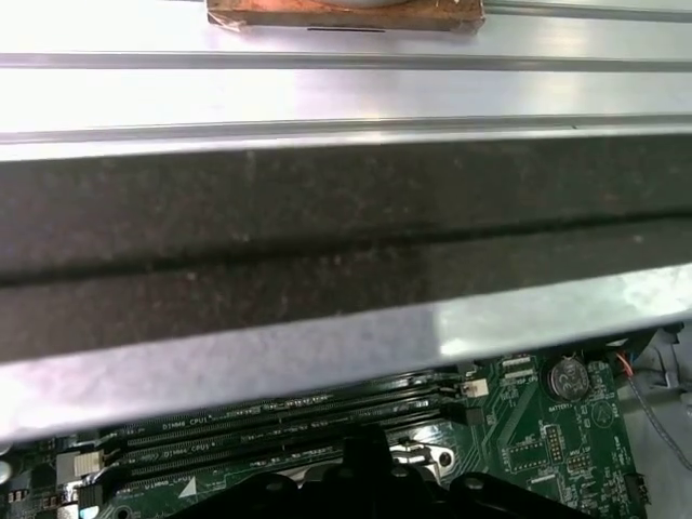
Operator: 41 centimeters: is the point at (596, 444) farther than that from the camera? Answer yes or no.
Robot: No.
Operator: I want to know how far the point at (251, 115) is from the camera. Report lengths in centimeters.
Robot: Approximately 22.1 centimeters.
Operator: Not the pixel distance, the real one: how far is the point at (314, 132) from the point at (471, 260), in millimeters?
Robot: Approximately 207 millimeters.
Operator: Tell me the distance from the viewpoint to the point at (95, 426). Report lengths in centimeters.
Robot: Approximately 2.9 centimeters.
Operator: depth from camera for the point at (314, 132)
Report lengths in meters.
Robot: Approximately 0.229 meters.
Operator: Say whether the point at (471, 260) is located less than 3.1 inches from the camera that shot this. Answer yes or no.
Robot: Yes.
